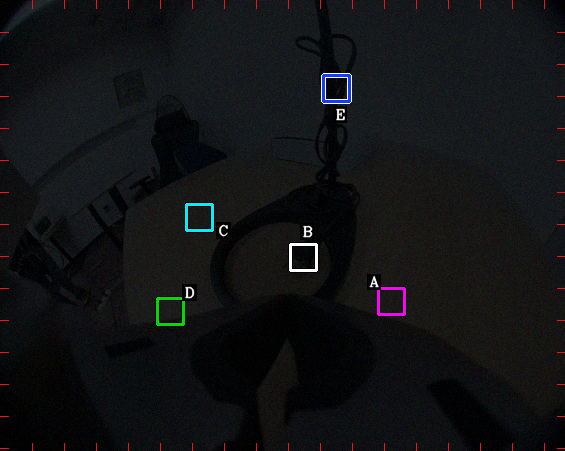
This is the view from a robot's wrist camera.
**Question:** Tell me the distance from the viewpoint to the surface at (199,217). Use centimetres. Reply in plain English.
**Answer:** Depth: 25.9 cm.

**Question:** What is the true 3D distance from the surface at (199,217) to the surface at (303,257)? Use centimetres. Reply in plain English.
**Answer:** That's roughly 21.2 cm.

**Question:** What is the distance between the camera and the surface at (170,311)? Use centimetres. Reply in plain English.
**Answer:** Around 13.2 cm.

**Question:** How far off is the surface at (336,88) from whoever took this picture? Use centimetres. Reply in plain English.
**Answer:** 12.2 cm.

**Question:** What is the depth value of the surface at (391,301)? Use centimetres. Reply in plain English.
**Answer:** Close to 11.2 cm.

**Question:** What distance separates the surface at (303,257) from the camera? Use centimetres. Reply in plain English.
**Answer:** Approximately 14.7 cm.

